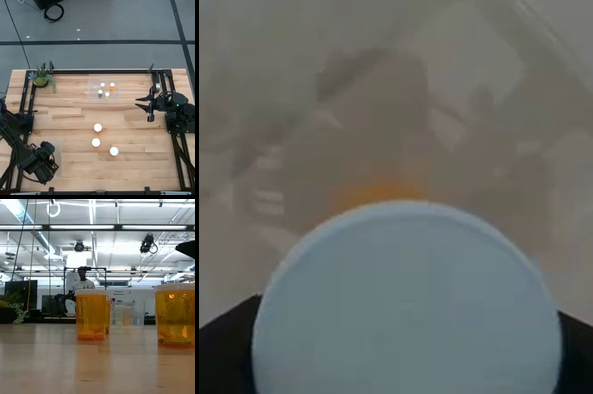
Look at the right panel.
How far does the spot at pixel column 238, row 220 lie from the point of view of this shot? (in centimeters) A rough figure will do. 17
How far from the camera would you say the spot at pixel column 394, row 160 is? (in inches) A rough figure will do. 7
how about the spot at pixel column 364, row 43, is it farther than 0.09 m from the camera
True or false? True.
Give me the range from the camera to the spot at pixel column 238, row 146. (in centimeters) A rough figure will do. 17
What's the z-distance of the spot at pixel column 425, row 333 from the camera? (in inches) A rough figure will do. 3
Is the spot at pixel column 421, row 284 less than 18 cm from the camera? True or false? True.
